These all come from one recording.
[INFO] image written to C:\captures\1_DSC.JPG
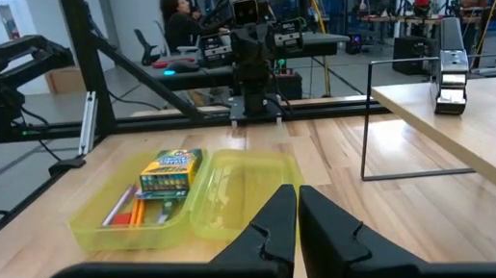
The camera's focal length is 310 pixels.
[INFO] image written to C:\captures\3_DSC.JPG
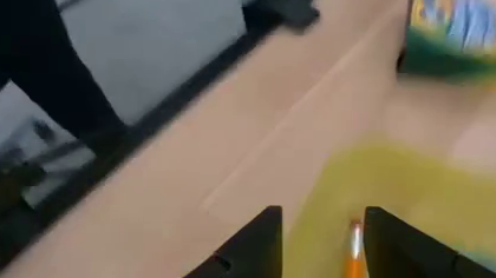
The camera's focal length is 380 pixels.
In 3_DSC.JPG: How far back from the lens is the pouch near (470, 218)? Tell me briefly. It's 17.0 centimetres away.
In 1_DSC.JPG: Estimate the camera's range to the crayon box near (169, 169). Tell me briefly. About 47.0 centimetres from the camera.
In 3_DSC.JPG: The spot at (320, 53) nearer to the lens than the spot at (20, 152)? No.
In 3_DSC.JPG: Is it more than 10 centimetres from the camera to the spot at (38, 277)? Yes.
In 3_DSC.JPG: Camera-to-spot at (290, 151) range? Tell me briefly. 21.6 centimetres or so.
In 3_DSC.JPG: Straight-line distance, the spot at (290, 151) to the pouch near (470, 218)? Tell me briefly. About 9.9 centimetres apart.
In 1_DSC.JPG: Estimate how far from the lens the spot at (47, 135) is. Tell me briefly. Roughly 78.2 centimetres.
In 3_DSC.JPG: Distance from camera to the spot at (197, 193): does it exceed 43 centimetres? No.
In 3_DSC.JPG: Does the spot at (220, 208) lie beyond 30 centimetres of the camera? No.
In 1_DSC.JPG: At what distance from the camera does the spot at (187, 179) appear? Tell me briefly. Its depth is about 45.6 centimetres.
